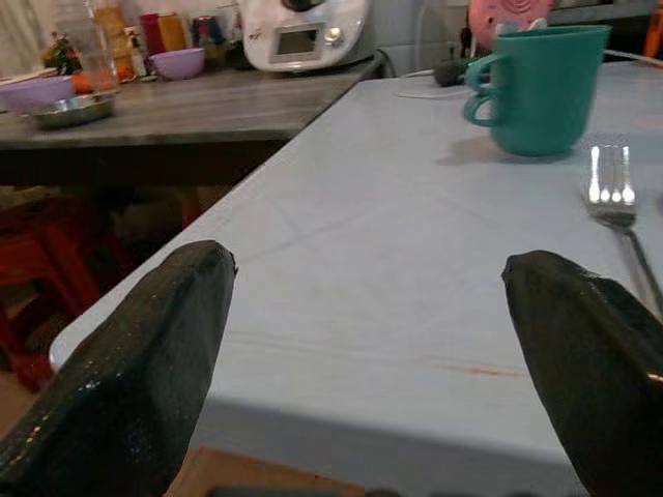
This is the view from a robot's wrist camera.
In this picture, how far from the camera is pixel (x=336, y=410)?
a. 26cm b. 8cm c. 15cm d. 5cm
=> c.
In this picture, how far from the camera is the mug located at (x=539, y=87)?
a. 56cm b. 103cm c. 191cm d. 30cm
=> d.
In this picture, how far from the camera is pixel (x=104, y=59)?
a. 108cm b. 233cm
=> a.
